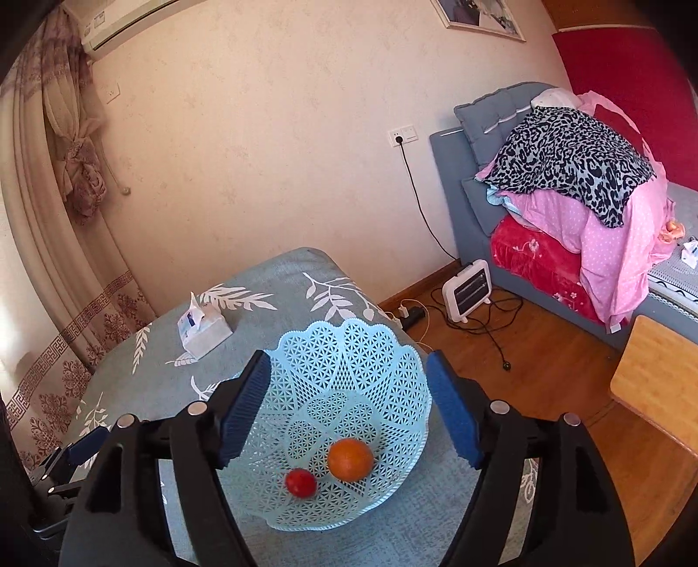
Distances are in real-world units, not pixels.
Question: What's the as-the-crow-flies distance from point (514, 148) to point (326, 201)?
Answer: 1.025 m

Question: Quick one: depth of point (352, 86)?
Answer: 1.071 m

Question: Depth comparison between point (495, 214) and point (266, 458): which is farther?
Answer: point (495, 214)

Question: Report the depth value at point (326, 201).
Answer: 1.246 m

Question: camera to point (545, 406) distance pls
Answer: 0.724 m

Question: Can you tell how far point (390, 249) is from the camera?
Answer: 1.450 m

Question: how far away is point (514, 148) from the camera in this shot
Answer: 1.036 m

